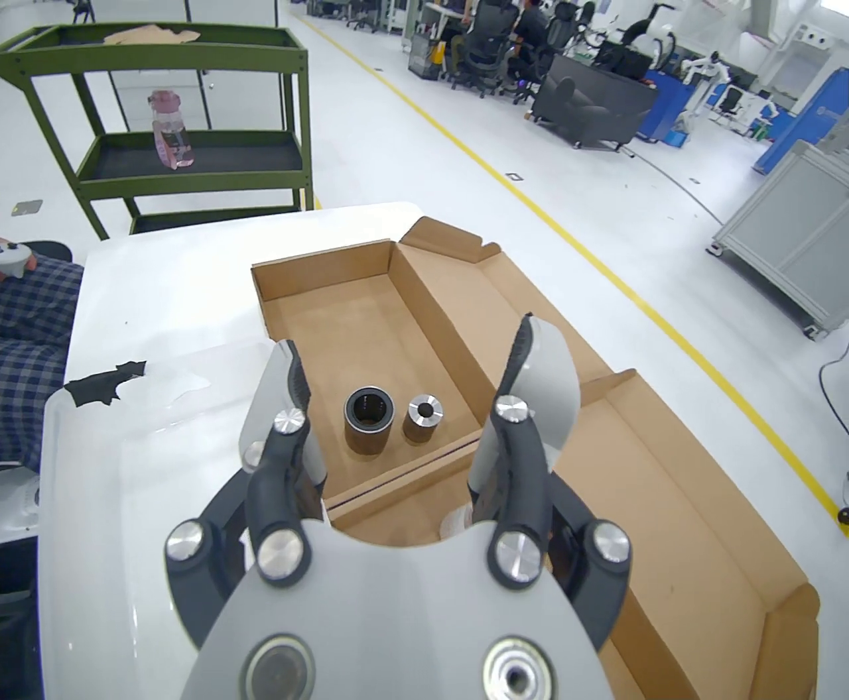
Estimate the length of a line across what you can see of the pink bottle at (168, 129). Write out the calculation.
Real span ~ 9.2 cm
Opposite edges: (153, 133), (184, 125)
Span in the image = sqrt((184 - 153)**2 + (133 - 125)**2) = 32 px
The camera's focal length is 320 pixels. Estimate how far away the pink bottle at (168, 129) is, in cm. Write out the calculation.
Distance from the camera = focal length * real span / span in the image = 320 * 9.2 / 32 = 92.0 cm
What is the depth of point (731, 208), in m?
2.635
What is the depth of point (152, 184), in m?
0.843
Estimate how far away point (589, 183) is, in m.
2.366
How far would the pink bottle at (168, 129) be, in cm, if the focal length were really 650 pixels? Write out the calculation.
Distance from the camera = focal length * real span / span in the image = 650 * 9.2 / 32 = 186.9 cm
